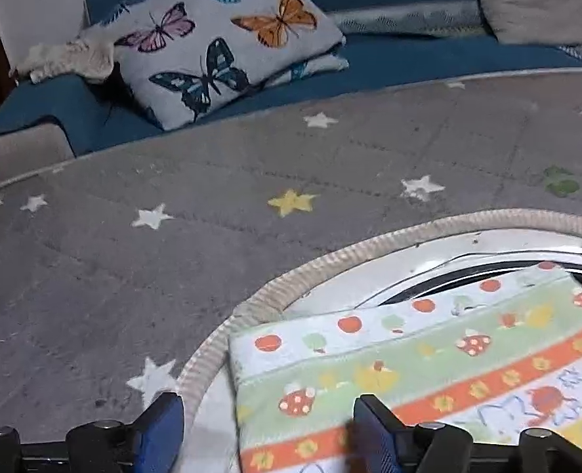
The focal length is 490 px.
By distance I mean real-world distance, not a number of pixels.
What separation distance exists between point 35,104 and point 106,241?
889 mm

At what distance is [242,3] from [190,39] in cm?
18.9

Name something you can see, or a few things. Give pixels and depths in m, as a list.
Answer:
- grey star-print table cover [69, 298]: 0.236 m
- butterfly pillow [220, 22]: 1.239 m

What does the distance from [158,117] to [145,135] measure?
0.081 metres

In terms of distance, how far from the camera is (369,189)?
0.280 m

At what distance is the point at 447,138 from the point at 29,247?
0.286 metres

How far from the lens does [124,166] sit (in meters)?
0.344

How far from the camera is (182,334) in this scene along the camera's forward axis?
0.208 meters

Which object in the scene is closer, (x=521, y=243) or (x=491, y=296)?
(x=491, y=296)

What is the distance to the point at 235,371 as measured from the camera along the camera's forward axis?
7.36 inches

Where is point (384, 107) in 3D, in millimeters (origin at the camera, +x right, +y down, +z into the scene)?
(73, -101, 368)

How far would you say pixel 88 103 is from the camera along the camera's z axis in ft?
3.602

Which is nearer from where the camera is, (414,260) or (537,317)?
(537,317)

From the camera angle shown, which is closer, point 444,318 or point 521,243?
point 444,318

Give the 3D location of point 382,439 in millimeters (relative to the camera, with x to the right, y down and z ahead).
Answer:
(23, 49, 111)

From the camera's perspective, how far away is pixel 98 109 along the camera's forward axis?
1.159 metres

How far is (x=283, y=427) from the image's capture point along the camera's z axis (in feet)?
0.540

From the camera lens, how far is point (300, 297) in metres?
0.218
